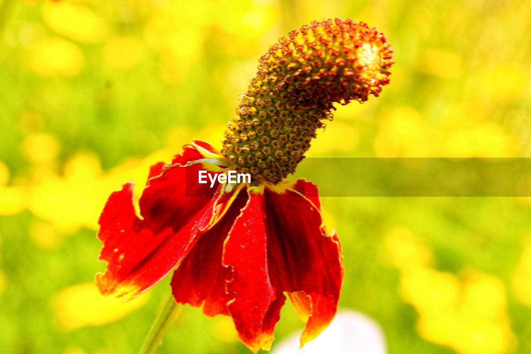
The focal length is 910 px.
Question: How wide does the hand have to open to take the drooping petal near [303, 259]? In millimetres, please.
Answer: About 10 mm

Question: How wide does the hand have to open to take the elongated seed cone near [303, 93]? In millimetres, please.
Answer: About 13 mm

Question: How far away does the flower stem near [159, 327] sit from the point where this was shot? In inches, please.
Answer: About 5.0 in

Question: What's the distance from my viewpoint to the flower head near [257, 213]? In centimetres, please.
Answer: About 12.7 cm

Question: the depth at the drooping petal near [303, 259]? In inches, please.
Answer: About 5.1 in

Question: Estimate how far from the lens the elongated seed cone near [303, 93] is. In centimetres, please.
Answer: About 12.5 cm

